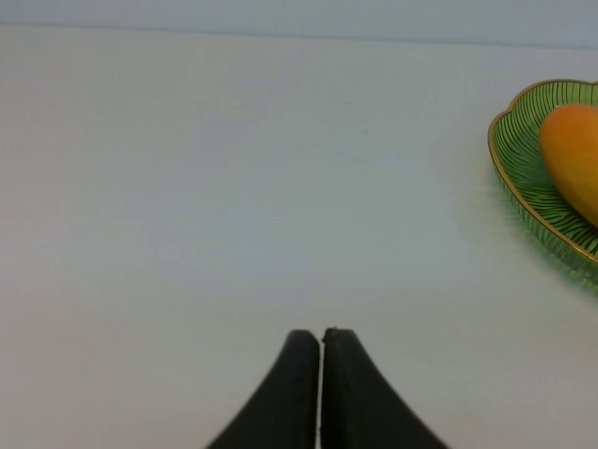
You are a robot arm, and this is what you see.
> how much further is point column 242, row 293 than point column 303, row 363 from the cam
21.3 centimeters.
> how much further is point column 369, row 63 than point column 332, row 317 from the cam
21.8 centimeters.
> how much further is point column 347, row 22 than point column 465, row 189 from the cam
15.7 centimeters.
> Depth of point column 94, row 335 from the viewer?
28.6 centimeters.
